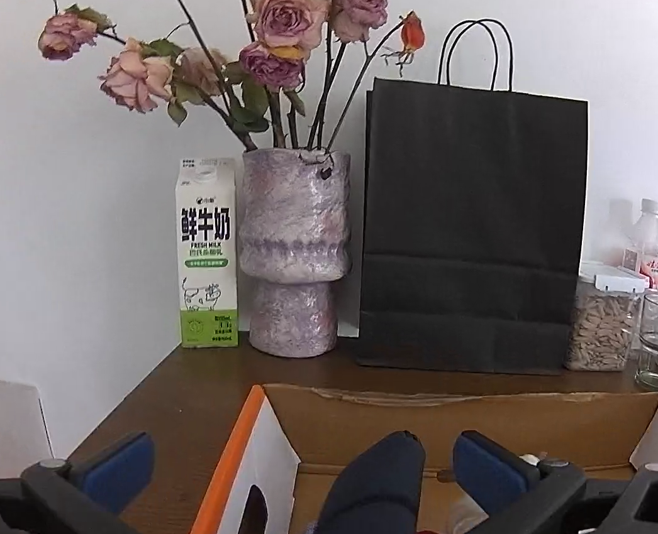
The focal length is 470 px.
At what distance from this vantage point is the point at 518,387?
487mm

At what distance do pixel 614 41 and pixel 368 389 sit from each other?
606mm

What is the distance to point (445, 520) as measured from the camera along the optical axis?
0.894ft

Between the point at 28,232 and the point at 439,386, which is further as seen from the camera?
the point at 28,232

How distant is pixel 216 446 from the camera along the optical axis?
357 mm

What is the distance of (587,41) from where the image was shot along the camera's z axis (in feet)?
1.787

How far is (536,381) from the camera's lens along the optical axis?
50.2cm

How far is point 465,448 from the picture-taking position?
0.415 ft

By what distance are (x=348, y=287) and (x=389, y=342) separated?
0.305ft

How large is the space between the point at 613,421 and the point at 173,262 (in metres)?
0.585

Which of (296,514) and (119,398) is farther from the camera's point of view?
(119,398)

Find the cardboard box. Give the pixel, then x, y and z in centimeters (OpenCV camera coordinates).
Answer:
(466,414), at (9.9, 10.3, 31.1)

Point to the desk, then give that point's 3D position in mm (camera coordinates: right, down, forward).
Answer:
(183, 396), at (-146, 128, 443)

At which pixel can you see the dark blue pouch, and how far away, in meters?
[372,502], 0.221 meters

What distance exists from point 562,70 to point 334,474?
58.8cm

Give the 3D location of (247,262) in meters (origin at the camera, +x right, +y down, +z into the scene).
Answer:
(-0.094, -0.005, 0.537)

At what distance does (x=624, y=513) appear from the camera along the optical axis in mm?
65

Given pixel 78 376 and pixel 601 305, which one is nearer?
pixel 601 305

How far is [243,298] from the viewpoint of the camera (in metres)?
0.588

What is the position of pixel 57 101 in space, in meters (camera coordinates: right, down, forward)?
(-0.424, -0.277, 0.626)
